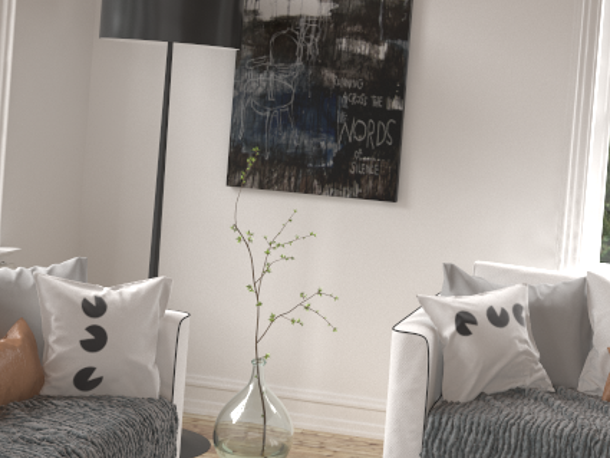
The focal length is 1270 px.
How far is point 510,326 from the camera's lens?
387 centimetres

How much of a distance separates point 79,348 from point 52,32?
5.65 feet

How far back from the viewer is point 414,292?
192 inches

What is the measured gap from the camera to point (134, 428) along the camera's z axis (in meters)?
3.42

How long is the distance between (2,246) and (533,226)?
1.94m

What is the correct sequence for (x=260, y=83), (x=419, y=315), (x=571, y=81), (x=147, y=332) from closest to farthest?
(x=147, y=332), (x=419, y=315), (x=571, y=81), (x=260, y=83)

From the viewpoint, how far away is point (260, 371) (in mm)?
4405

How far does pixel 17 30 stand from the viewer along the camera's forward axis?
180 inches

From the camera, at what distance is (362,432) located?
4954 mm

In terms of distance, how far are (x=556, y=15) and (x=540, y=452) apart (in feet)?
5.82

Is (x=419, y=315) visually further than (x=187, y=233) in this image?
No

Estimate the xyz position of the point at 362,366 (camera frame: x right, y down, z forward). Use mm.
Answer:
(224, 528, 4955)

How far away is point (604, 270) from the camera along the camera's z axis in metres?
4.84

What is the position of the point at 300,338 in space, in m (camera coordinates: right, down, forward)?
(-0.01, 0.42, 5.01)

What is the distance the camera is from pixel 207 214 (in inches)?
200

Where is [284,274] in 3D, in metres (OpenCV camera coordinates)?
(-0.08, 0.18, 5.01)

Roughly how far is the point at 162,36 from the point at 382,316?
1400 millimetres

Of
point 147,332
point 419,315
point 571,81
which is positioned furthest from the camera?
point 571,81

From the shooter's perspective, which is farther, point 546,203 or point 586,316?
point 546,203

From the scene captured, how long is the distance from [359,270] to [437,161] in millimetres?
520

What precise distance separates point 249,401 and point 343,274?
78 centimetres

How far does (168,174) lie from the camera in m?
5.11
